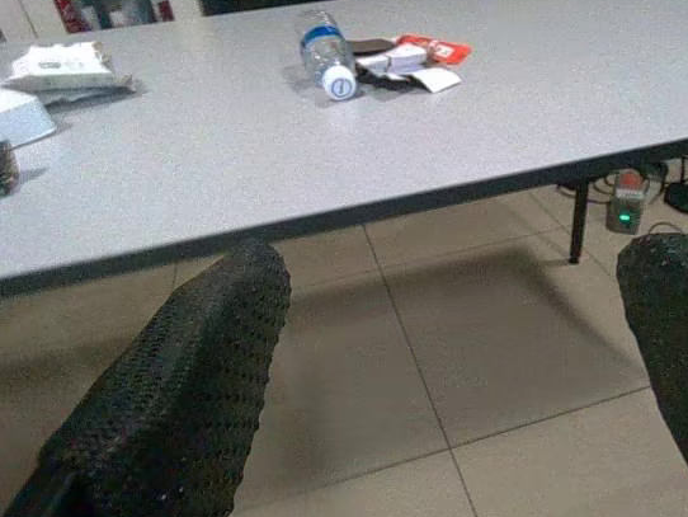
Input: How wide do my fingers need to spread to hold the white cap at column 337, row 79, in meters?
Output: 0.032 m
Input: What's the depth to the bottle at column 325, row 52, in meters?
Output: 0.529 m
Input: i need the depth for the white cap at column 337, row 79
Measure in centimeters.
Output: 49.6 cm
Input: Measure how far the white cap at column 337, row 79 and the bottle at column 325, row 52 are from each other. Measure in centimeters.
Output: 5.2 cm
